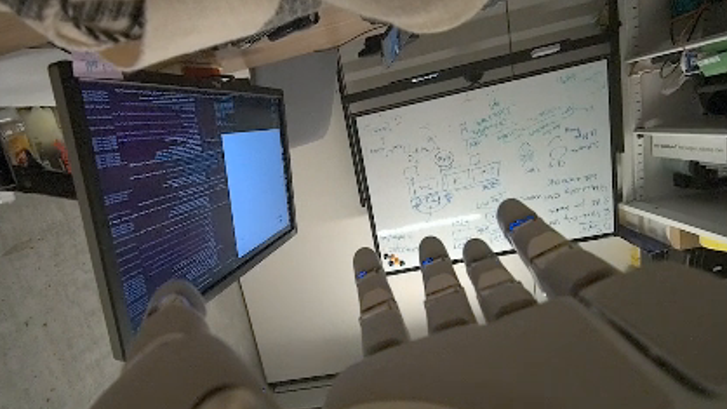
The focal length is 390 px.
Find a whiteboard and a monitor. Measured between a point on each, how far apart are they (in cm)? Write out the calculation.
Whiteboard: at (472, 148), depth ~ 185.3 cm
Monitor: at (178, 147), depth ~ 65.5 cm
Offset in the image plane ~ 90.3 cm
Depth offset = 185.3 - 65.5 = 119.8 cm
Total distance = sqrt(offset in the image plane**2 + depth offset**2) = sqrt(90.3**2 + 119.8**2) = 150.0 cm
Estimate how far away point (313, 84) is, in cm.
158.0
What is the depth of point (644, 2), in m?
1.676
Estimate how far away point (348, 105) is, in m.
1.881
